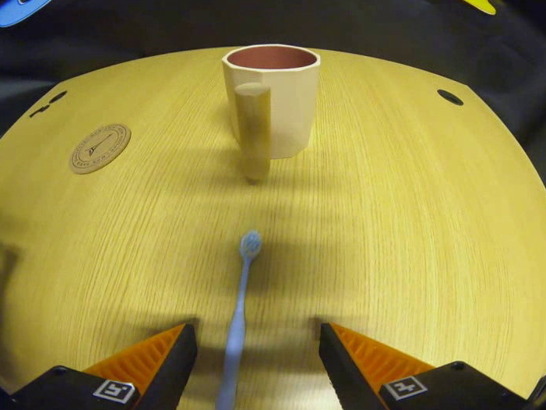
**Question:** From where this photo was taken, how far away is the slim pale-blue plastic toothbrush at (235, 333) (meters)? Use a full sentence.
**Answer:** The camera sees the slim pale-blue plastic toothbrush at (235, 333) at a depth of 0.144 m.

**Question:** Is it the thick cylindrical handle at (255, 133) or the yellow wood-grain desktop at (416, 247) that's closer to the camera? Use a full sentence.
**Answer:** In the depth comparison of the thick cylindrical handle at (255, 133) and the yellow wood-grain desktop at (416, 247), the closer one is the thick cylindrical handle.

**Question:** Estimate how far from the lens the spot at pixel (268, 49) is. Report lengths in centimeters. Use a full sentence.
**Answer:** Along the camera's viewing axis, the spot at pixel (268, 49) is 19.6 cm out.

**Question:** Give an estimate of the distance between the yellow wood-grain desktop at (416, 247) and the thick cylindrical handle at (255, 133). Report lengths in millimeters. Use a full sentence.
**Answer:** Between the yellow wood-grain desktop at (416, 247) and the thick cylindrical handle at (255, 133), the distance is 162 mm.

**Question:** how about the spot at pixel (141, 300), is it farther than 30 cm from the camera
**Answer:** No

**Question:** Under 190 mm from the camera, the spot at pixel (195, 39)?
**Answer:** No

